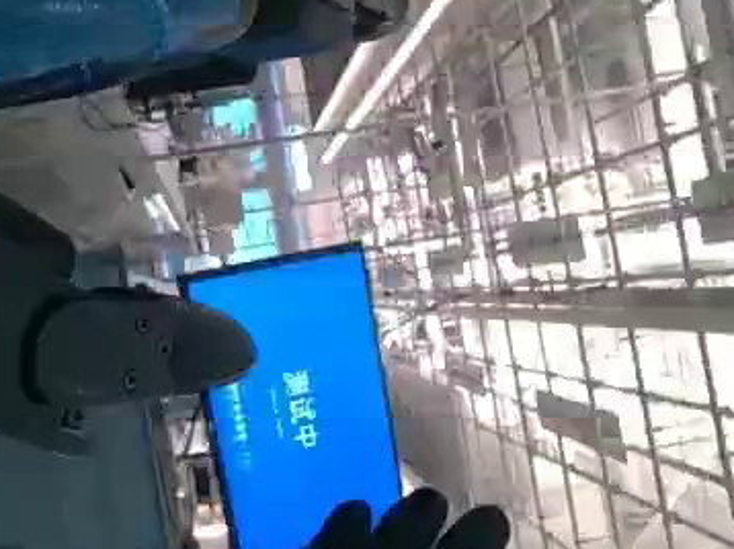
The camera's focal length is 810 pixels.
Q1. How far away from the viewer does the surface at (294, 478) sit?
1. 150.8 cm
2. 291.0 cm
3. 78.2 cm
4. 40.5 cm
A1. 1. 150.8 cm

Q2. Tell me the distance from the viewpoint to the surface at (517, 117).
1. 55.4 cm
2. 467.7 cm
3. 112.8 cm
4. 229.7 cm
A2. 2. 467.7 cm

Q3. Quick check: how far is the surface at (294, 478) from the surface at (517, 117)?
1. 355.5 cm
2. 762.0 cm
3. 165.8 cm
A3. 1. 355.5 cm

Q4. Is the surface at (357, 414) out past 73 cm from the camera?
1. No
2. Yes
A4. 2. Yes

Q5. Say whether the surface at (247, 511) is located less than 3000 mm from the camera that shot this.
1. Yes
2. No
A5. 1. Yes

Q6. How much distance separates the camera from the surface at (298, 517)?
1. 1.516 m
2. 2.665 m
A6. 1. 1.516 m

